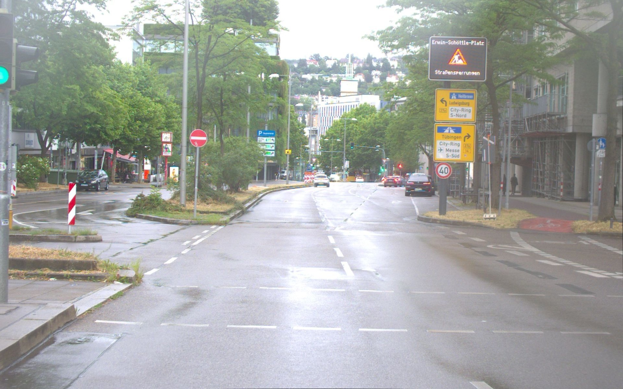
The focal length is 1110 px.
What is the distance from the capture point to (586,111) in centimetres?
6500

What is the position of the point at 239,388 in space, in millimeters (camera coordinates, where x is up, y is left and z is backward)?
(-1466, 522, -8271)

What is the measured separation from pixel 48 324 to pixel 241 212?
3247 centimetres

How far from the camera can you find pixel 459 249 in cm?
2628

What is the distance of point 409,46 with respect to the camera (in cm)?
4333

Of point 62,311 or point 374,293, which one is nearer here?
point 62,311

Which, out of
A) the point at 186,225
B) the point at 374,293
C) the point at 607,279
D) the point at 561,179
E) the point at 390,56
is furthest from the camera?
the point at 561,179

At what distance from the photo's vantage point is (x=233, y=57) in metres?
57.4

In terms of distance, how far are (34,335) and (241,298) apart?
16.1 ft

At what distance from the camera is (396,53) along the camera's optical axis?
142ft

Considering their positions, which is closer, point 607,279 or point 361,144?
point 607,279

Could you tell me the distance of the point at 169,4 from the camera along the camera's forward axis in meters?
46.6

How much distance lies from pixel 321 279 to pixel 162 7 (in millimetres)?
30906

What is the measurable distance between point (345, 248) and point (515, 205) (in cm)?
2366

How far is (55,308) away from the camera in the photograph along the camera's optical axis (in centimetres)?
1149

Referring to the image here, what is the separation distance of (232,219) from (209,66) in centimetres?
1331

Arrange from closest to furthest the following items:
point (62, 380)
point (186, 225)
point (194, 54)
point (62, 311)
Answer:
point (62, 380), point (62, 311), point (186, 225), point (194, 54)

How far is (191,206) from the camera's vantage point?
41.6 meters

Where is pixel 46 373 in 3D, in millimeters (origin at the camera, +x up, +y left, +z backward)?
(-1464, 2115, -8957)

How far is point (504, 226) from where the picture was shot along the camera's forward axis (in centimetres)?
3635

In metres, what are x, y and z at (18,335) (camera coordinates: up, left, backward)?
(-1.27, 2.56, -9.76)

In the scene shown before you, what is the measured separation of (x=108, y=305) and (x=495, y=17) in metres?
31.4

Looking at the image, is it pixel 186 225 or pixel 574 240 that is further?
pixel 186 225
